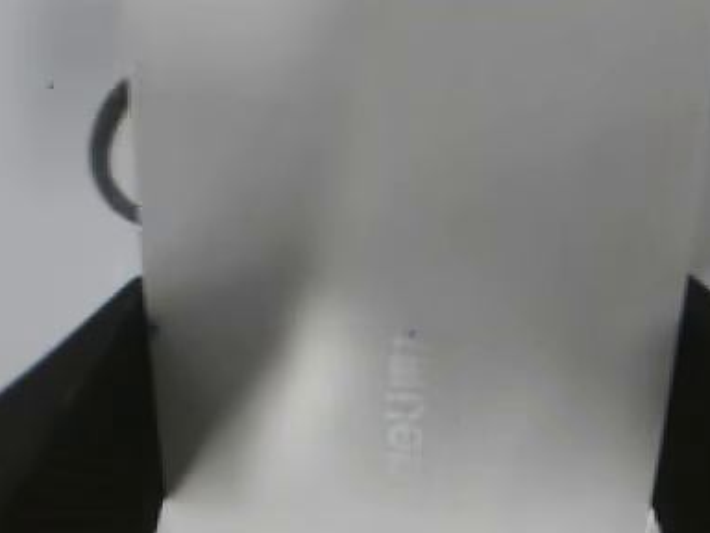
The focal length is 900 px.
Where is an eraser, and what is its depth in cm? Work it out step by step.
Position in the image: (416, 143)
Opposite edges: (141, 199), (696, 199)
Span in pixels = 696 − 141 = 555 px
True span ≈ 6.4 cm
Distance = focal length × true span ÷ span in pixels = 900 × 6.4 ÷ 555 = 10.4 cm
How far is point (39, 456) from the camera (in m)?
0.077
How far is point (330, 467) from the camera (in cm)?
11.6
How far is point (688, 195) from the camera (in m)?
0.103
